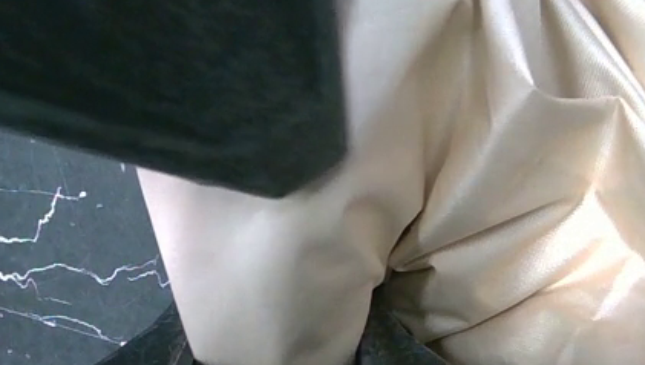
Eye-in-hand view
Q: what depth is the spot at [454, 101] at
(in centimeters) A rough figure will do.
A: 10 cm.
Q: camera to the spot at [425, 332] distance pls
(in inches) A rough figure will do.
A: 5 in.
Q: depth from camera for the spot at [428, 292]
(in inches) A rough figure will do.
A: 5 in.
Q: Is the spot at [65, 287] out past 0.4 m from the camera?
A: No.
